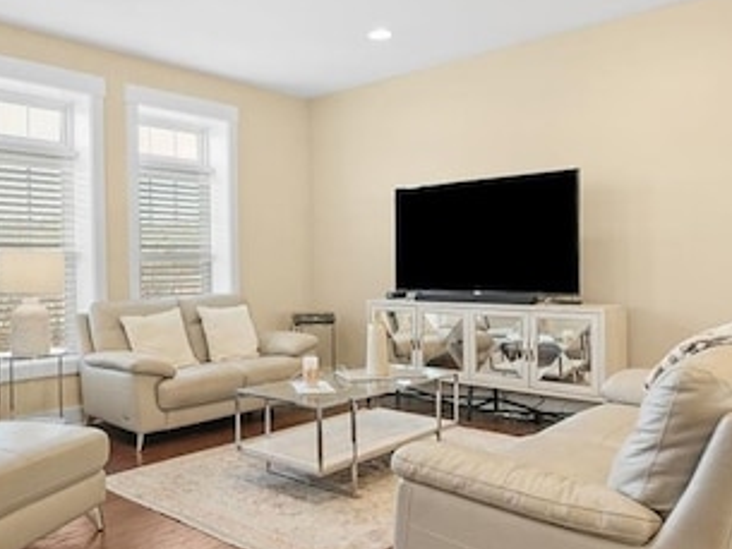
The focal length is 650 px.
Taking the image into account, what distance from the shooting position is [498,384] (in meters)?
4.67

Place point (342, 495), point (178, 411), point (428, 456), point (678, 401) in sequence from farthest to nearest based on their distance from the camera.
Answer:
1. point (178, 411)
2. point (342, 495)
3. point (428, 456)
4. point (678, 401)

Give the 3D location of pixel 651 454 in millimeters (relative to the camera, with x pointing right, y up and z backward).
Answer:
(680, -436, -1657)

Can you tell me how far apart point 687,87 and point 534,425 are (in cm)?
242

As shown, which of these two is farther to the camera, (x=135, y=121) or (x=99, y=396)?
(x=135, y=121)

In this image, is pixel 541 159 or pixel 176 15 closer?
pixel 176 15

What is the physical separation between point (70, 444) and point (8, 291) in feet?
5.43

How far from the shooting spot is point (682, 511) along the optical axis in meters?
1.55

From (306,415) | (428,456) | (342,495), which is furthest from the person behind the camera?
(306,415)

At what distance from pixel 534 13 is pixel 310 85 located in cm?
221

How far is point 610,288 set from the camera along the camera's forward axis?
469 centimetres

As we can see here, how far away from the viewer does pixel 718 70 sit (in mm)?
4243

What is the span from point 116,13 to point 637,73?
3.45 m

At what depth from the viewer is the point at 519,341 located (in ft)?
15.1

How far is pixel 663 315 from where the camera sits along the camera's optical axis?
14.7ft

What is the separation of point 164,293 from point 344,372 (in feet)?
6.74

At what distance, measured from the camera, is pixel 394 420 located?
386cm

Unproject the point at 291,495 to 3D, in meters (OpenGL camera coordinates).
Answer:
(-0.38, -1.08, -3.15)

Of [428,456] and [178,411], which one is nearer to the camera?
[428,456]

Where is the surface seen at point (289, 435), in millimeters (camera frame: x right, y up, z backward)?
(-443, -898, -3592)

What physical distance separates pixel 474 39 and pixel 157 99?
8.12ft

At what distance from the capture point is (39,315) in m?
3.73

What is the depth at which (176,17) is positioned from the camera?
4142 mm
